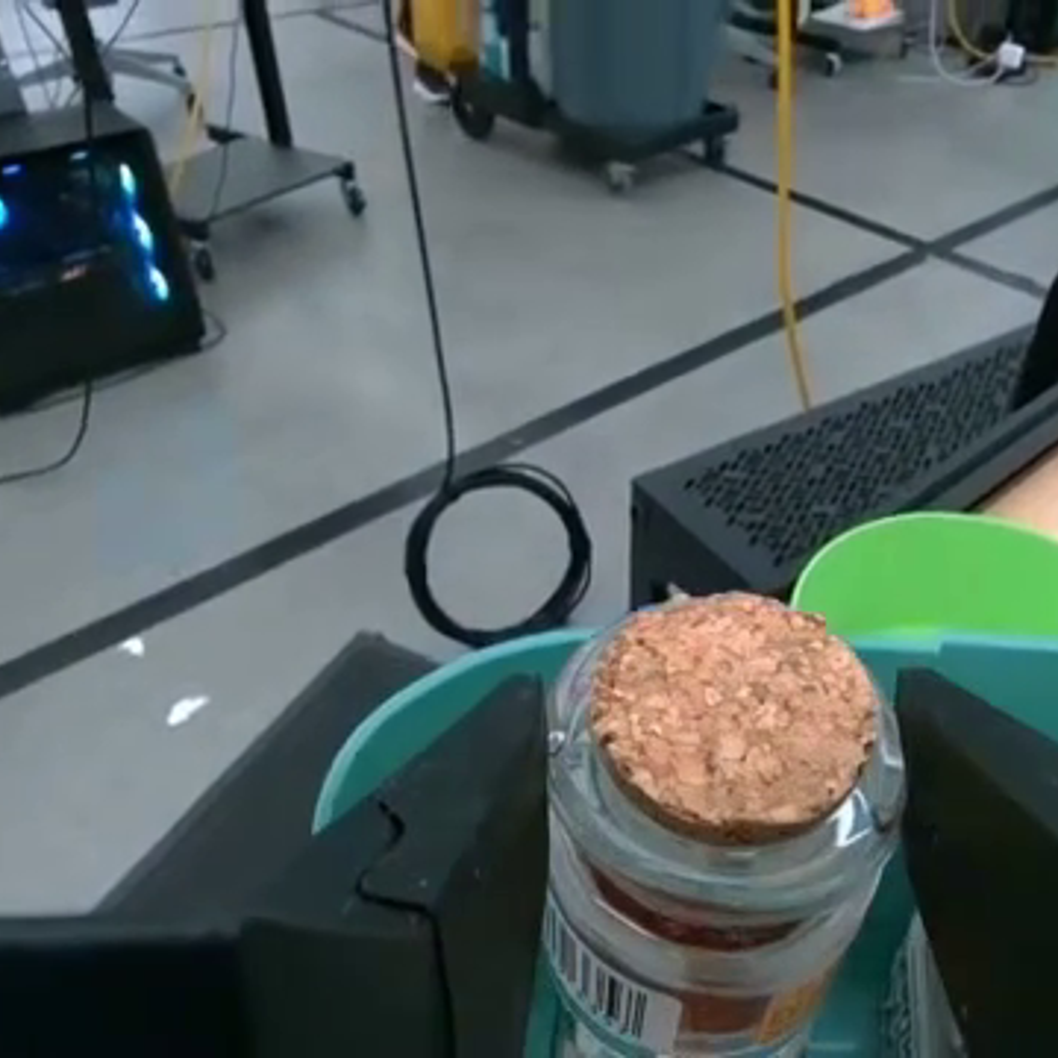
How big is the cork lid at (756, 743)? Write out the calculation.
Actual size ≈ 2.9 cm
Edges: (641, 612), (821, 817)
Size in pixels = sqrt((821 - 641)^2 + (817 - 612)^2) = 273 px
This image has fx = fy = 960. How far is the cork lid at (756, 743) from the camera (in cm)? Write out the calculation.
Depth = focal length * actual size / size in pixels = 960 * 2.9 / 273 = 10.2 cm
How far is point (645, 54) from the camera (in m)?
2.754
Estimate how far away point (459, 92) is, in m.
3.182
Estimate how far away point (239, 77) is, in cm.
332.2
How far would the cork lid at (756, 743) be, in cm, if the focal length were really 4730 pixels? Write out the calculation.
Depth = focal length * actual size / size in pixels = 4730 * 2.9 / 273 = 50.2 cm
